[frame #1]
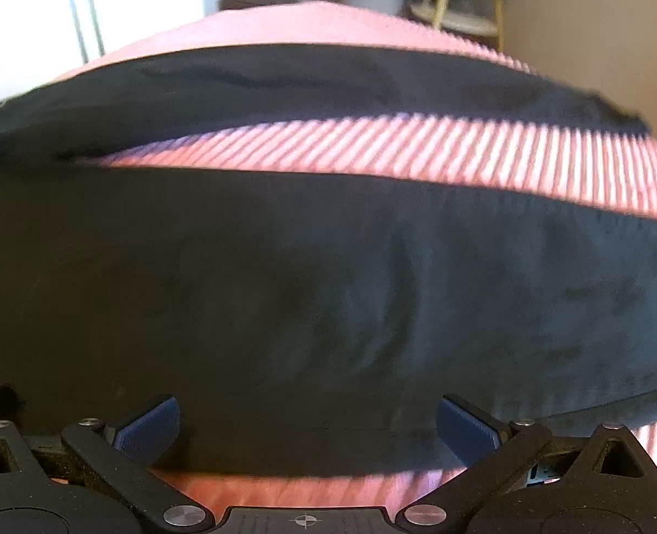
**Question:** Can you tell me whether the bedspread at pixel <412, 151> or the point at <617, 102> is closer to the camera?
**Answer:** bedspread at pixel <412, 151>

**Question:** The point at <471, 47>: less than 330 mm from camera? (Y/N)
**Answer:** N.

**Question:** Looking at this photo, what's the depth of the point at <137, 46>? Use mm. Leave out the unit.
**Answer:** 558

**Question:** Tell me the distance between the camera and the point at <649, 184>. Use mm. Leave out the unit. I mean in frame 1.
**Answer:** 336

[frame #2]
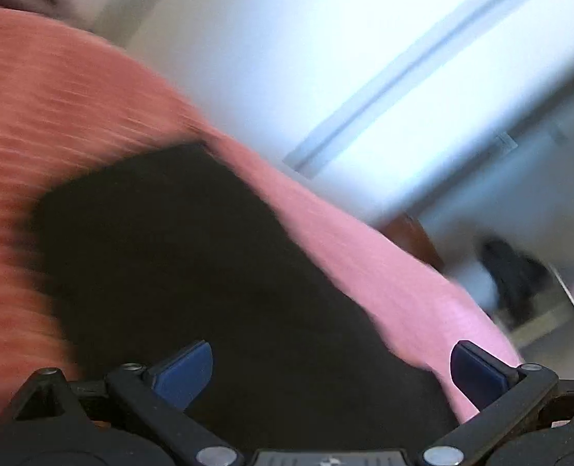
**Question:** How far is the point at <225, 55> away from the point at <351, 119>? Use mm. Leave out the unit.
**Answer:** 480

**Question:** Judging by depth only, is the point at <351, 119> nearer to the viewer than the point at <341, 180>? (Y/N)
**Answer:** Y.

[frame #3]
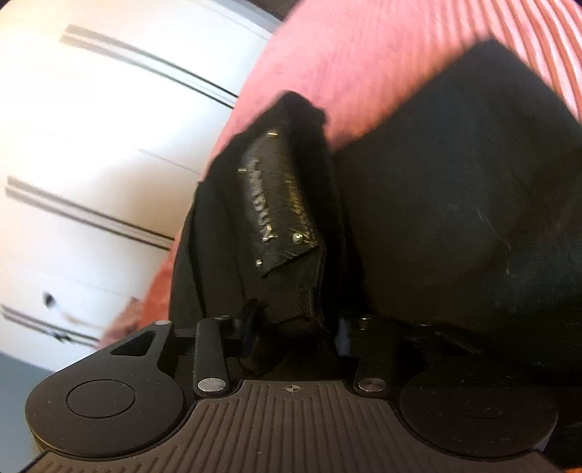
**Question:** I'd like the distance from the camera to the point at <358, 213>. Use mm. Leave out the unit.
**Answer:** 164

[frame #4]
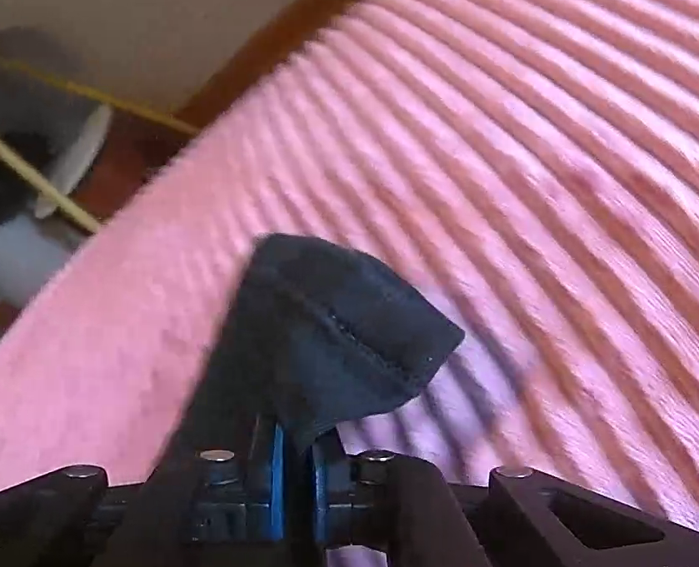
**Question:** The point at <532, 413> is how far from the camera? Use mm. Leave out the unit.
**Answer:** 167

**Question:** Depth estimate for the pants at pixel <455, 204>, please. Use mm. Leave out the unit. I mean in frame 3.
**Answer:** 118

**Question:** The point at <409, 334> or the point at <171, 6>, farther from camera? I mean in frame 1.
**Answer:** point at <171, 6>

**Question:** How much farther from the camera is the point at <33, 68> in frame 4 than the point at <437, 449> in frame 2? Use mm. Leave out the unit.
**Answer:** 1566

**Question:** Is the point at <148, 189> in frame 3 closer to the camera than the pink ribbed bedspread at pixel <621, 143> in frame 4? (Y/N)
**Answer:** N.

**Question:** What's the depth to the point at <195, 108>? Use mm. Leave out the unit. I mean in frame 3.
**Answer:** 1141

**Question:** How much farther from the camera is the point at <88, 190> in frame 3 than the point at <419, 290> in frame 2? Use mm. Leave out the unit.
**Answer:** 492

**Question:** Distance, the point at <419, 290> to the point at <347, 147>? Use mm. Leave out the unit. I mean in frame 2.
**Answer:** 887

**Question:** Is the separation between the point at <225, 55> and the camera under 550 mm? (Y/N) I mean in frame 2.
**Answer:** N.

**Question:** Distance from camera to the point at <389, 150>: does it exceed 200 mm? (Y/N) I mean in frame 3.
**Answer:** N.

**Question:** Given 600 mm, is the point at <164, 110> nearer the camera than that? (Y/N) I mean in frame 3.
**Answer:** N.

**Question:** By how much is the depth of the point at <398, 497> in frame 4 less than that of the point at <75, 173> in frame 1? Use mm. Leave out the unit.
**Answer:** 216

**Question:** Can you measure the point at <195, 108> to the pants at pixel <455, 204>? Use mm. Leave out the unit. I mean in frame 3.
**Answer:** 1330

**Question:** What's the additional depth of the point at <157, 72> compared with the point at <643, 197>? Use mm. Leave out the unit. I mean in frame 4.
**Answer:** 1564

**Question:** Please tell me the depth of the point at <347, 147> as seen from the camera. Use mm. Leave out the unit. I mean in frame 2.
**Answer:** 1336

